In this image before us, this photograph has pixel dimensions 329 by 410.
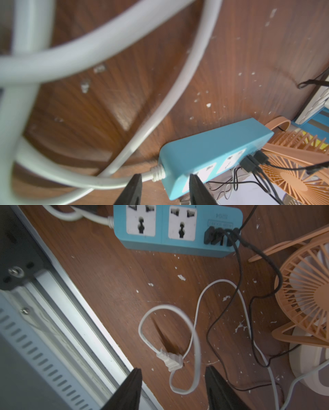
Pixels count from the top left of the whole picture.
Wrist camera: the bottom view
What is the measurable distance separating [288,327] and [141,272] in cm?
25.8

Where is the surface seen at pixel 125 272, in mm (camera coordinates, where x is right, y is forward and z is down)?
(-63, 172, -50)

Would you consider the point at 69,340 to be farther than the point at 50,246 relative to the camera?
Yes

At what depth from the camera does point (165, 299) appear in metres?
0.184

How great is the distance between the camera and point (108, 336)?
187 millimetres

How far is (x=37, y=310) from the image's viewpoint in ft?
0.557

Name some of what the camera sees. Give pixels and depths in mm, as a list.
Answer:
- small white plug [170,362]: 185 mm

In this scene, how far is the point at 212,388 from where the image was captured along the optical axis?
7.0 cm

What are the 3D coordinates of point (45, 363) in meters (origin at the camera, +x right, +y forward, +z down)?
(-0.193, 0.182, 0.081)

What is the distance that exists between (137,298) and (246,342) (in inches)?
8.11

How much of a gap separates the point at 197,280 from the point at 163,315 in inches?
2.96

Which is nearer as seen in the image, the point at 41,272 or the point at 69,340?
the point at 41,272

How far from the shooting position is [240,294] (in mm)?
195

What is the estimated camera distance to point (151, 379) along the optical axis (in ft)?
0.677

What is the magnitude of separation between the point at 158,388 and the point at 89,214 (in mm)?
269

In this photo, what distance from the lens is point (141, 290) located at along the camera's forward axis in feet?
0.584

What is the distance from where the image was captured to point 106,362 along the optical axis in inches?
7.65

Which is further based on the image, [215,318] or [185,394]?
[185,394]
